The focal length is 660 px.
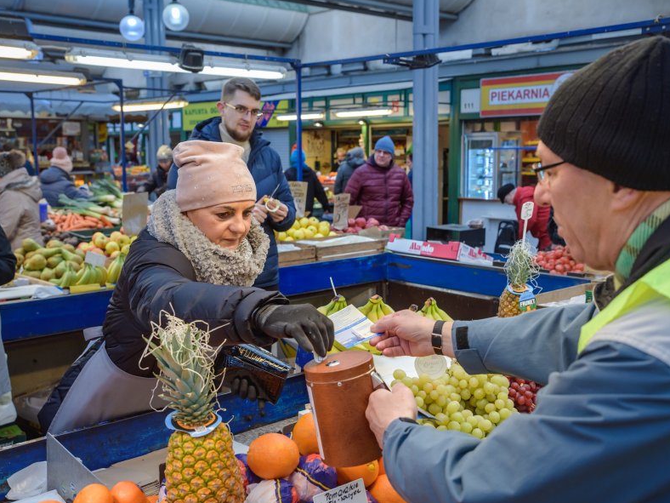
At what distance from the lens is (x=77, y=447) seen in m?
1.89

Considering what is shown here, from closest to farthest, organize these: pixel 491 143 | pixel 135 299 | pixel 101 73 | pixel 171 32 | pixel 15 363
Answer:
1. pixel 135 299
2. pixel 15 363
3. pixel 491 143
4. pixel 171 32
5. pixel 101 73

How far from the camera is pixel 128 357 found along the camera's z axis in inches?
83.8

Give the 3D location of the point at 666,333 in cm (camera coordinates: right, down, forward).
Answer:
(43, 11, 85)

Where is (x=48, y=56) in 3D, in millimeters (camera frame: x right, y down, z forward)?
(-3799, -2587, 8862)

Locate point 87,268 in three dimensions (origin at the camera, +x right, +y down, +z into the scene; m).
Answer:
(-1.78, 0.12, 4.79)

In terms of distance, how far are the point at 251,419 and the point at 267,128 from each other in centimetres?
1580

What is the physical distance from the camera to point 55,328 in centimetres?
436

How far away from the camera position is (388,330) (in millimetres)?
1846

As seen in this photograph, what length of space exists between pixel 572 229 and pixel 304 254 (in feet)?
14.2

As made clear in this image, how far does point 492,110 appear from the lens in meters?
11.9

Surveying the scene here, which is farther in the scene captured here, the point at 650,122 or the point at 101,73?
the point at 101,73

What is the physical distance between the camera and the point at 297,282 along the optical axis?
520 cm

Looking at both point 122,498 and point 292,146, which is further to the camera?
point 292,146

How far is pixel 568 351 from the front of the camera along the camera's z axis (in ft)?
4.86

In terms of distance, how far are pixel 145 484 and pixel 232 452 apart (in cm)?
54

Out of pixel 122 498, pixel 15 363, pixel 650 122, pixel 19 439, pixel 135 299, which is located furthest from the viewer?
pixel 15 363

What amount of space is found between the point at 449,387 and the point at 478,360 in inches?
15.0

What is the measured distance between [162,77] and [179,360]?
15.0 metres

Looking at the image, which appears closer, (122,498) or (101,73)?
(122,498)

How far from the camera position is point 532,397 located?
2.21 metres

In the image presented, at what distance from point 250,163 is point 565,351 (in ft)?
9.00

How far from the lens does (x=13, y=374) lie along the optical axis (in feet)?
14.7
